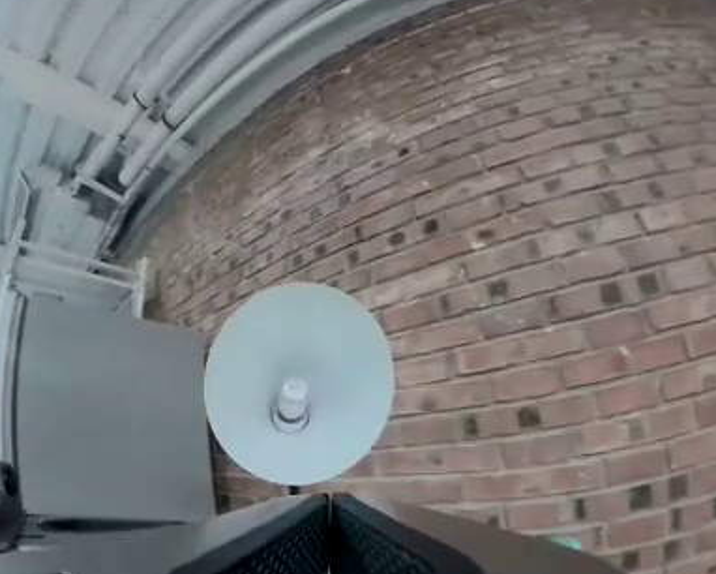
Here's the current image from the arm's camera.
### Could you estimate how far the spot at 98,441 is from the camera? Use m. No need to be exact. Leave out the unit.
0.40

### How far is the spot at 111,184 from me, looking through this camera? Use m. No need to be exact. Leave out the unit.
1.24

### From where the camera sits, does the spot at 156,171 lie nearer than the spot at 390,167? Yes or no?
no

### For this photo, is the spot at 218,239 or the spot at 175,507 closer to the camera?
spot at 175,507

### Roughly how far is the spot at 390,167 from the spot at 218,239 in the actual scene? Use m. No need to be exact. Leave out the unit.
0.65

### How far is the spot at 415,327 from where the picture was taken? Use m. No need to be exact. Leave out the unit.
0.56

